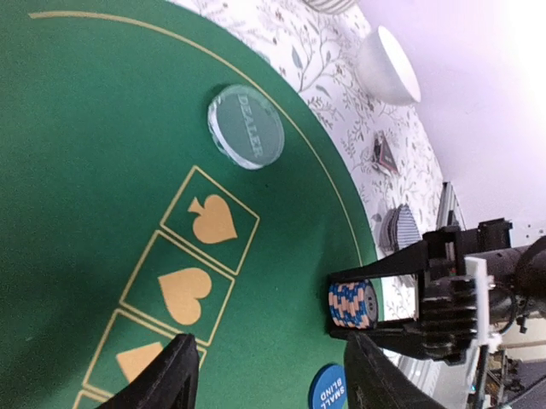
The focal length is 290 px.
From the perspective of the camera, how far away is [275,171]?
0.696 ft

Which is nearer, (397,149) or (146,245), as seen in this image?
(146,245)

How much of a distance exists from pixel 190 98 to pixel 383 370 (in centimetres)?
17.6

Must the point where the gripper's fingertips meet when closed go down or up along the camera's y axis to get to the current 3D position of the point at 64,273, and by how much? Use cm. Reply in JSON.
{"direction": "up", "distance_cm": 1.9}

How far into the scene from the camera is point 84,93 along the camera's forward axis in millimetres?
126

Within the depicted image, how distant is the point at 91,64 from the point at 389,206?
0.34 meters

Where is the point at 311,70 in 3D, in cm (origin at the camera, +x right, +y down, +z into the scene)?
(4.5, -14.2, 29.1)

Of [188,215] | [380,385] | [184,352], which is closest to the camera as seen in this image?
[380,385]

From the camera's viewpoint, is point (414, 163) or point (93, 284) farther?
point (414, 163)

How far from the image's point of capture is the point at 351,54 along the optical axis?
385 millimetres

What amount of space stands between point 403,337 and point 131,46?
0.26 m

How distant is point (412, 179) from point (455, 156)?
0.31 metres

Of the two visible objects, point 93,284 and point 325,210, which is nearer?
point 93,284

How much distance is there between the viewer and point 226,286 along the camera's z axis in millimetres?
162

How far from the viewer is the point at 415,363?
1.035 ft

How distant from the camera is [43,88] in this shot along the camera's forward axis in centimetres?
11.0

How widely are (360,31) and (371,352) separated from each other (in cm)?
54.2

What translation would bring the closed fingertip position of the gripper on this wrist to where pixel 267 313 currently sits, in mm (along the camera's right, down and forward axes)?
(-2, 20, 84)

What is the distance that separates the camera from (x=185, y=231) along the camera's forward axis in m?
0.15

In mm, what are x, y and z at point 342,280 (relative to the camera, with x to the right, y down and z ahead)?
(55, 60, 210)

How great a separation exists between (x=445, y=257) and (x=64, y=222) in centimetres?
22.8

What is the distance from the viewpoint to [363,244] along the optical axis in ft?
0.90

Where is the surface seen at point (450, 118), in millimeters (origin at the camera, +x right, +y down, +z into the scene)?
(427, -198, 584)

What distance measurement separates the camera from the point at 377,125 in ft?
1.24

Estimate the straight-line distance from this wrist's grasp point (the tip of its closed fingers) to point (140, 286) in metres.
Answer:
0.07

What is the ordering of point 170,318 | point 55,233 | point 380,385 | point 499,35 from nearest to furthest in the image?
point 380,385 → point 55,233 → point 170,318 → point 499,35

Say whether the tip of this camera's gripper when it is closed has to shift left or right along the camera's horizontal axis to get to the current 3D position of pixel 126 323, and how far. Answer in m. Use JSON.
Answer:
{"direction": "left", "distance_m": 0.069}
